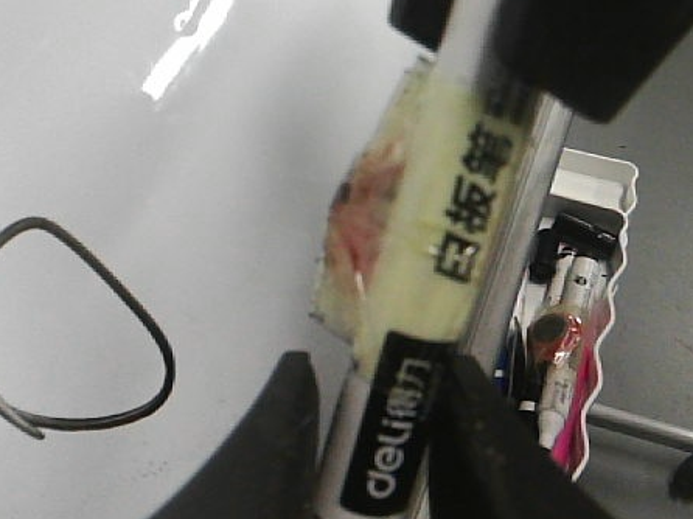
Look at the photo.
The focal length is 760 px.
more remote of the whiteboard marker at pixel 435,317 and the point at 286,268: The point at 286,268
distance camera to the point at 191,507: 77 millimetres
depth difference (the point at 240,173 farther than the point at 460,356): 96 millimetres
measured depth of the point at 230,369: 195 millimetres
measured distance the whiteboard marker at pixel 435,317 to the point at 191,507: 37 millimetres
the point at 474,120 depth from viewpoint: 93 millimetres
